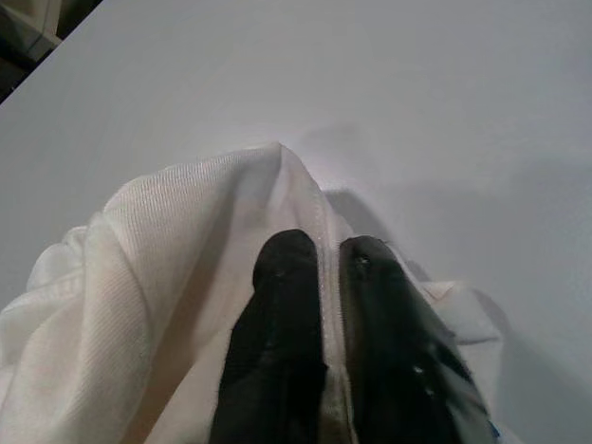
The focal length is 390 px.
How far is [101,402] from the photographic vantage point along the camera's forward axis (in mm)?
72

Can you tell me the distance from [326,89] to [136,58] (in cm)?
17.9

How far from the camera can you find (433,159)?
12.8 centimetres

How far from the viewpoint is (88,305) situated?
0.076 m

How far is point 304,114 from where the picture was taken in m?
0.167

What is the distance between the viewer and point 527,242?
0.358 ft

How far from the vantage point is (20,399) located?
7.5 centimetres

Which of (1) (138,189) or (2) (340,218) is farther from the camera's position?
(2) (340,218)

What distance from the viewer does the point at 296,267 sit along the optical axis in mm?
79

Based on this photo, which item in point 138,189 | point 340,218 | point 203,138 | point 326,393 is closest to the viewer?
point 326,393

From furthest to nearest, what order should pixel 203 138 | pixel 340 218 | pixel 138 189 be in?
pixel 203 138
pixel 340 218
pixel 138 189

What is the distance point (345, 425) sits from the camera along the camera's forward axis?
0.066 m

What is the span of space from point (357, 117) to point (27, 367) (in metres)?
0.128

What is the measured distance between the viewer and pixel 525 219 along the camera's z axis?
0.111 meters

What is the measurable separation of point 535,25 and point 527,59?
12 millimetres

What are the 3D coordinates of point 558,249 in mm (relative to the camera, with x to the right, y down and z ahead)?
(72, 7, 106)

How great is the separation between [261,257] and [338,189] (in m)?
0.064

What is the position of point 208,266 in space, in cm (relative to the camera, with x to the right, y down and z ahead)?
(-2.4, 1.2, 10.7)

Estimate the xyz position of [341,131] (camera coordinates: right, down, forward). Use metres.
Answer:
(0.018, -0.035, 0.152)

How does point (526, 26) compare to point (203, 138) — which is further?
point (203, 138)

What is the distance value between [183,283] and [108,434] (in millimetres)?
35

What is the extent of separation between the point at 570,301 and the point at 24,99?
468 millimetres

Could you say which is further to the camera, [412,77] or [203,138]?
[203,138]
